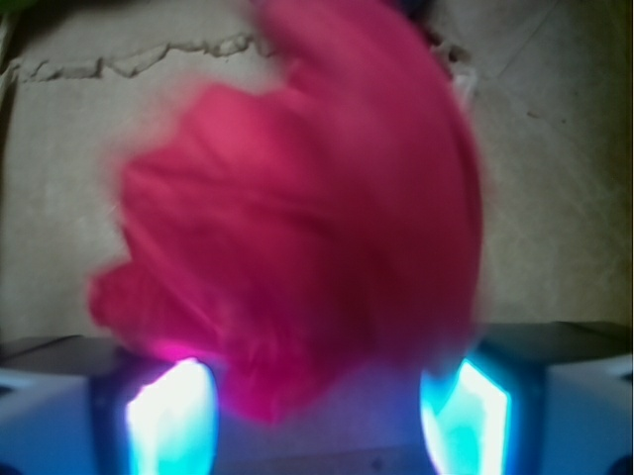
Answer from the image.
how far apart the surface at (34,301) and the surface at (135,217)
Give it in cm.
3.2cm
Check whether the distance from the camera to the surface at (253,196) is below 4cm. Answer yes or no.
no
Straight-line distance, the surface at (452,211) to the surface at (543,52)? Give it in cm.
4.7cm
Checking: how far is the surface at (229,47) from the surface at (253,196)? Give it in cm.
3.9cm
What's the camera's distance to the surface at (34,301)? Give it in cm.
6.8cm
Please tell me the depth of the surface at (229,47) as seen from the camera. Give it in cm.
7.3cm
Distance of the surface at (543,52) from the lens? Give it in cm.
6.9cm
